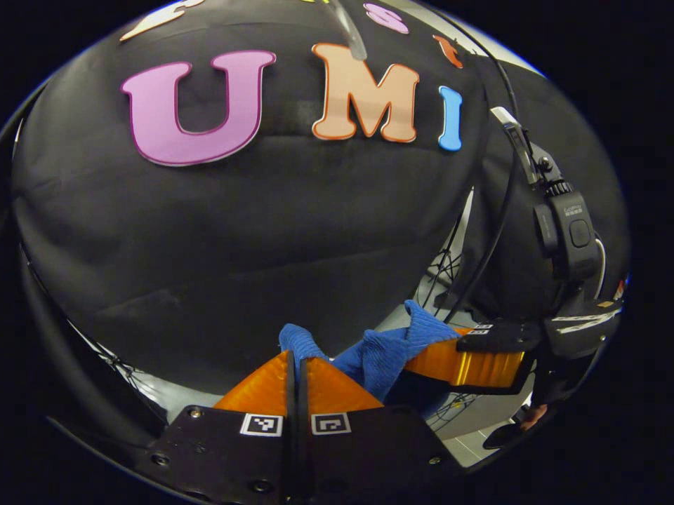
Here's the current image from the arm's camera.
Give the depth of the black cloth wall at (x=239, y=231) relative to the camera. Tell me briefly.
Answer: It's 0.421 m away.
Give the depth of the spot at (x=359, y=205) relative to the camera. Tell me briefly.
Answer: It's 0.543 m away.
Give the depth of the spot at (x=470, y=322) relative to the camera. Tell me briefly.
Answer: It's 1.166 m away.
Give the depth of the spot at (x=233, y=183) relative to the camera. Tell me briefly.
Answer: It's 0.373 m away.
Give the depth of the spot at (x=415, y=181) relative to the camera. Tell me briefly.
Answer: It's 0.601 m away.
Give the depth of the spot at (x=124, y=226) relative to the camera. Tell me briefly.
Answer: It's 0.276 m away.
In this picture, how far from the camera is the spot at (x=174, y=327)? Tell me briefly.
Answer: It's 0.407 m away.
